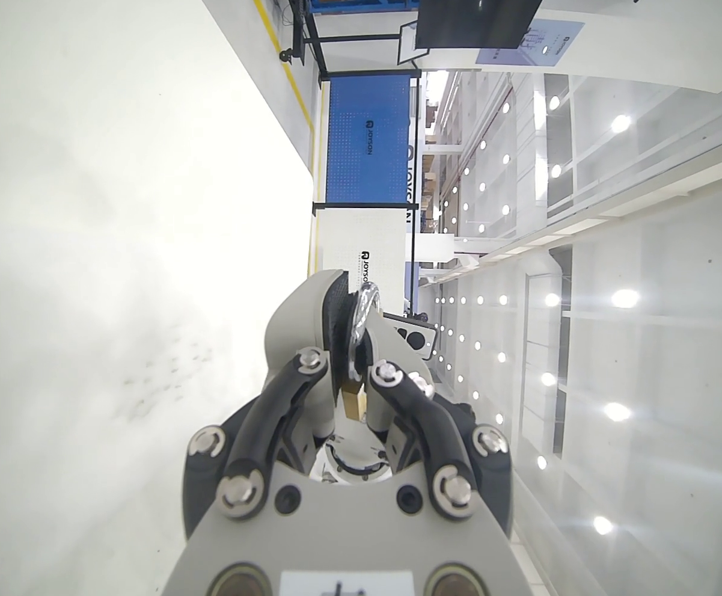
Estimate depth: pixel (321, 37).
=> It's about 248 cm away.
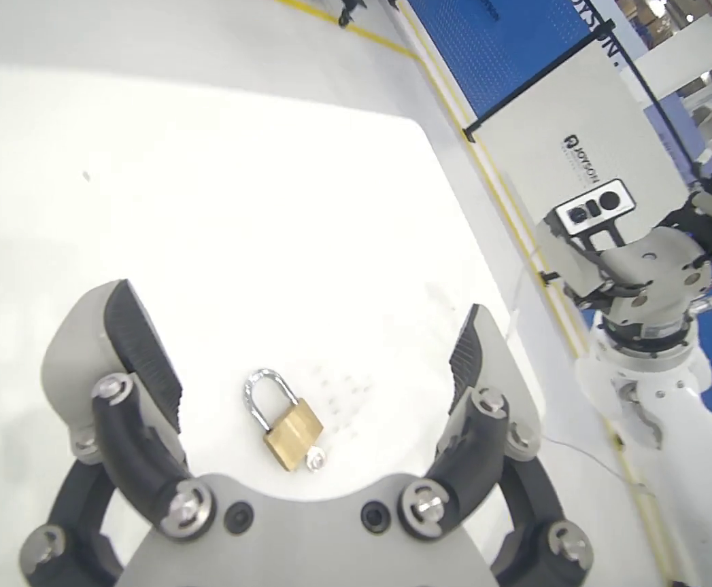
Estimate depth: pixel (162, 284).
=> It's about 22 cm away.
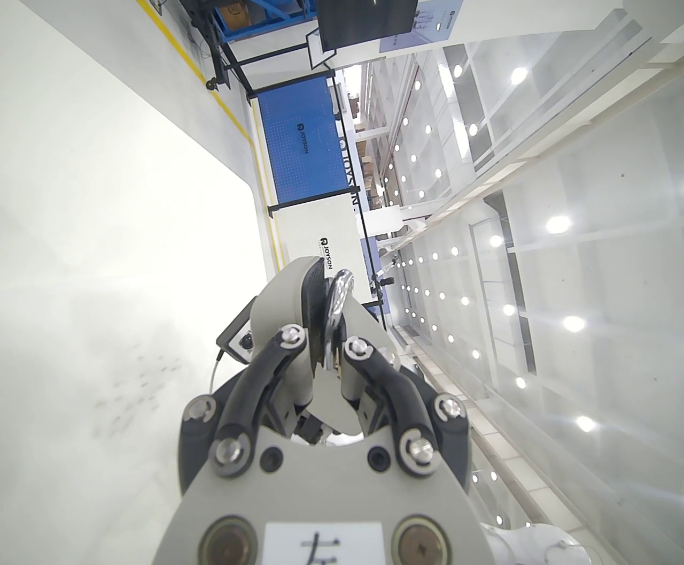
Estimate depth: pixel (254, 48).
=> It's about 248 cm away.
